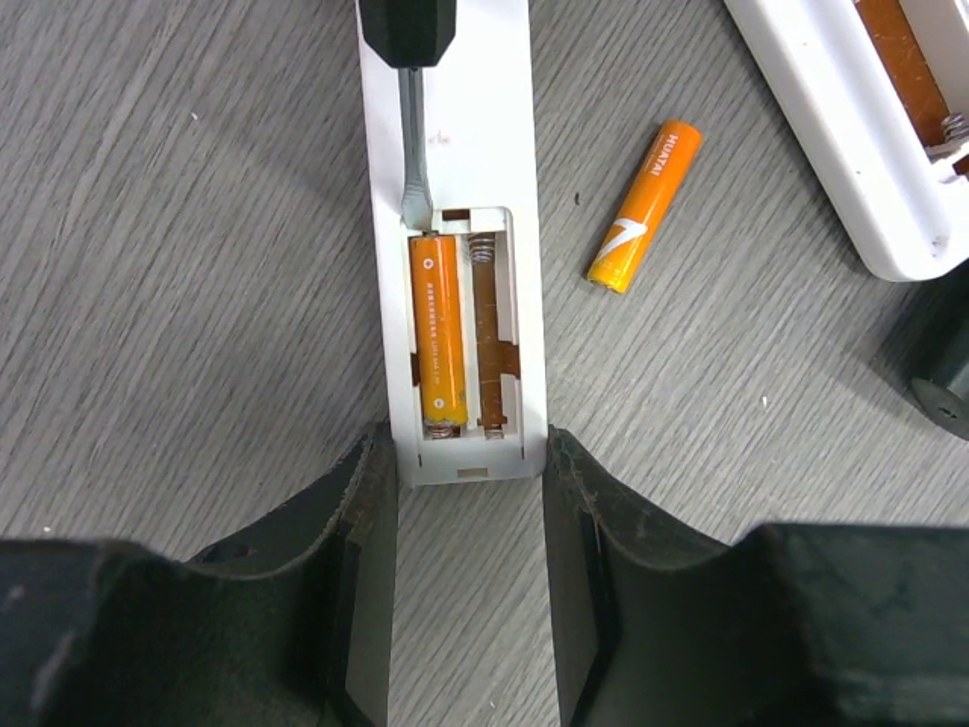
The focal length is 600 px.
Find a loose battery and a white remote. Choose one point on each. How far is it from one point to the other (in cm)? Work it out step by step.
Loose battery: at (645, 206), depth ≈ 14.2 cm
White remote: at (488, 137), depth ≈ 12.3 cm
Offset across the image ≈ 3.9 cm
Depth offset = 14.2 − 12.3 = 1.9 cm
Total distance = √(offset across the image² + depth offset²) = √(3.9² + 1.9²) = 4.3 cm
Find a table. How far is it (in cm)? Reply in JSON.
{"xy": [182, 227], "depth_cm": 13.8}
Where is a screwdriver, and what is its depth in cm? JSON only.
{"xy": [412, 152], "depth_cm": 10.9}
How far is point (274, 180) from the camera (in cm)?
13.9
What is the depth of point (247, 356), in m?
0.145
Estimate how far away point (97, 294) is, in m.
0.138
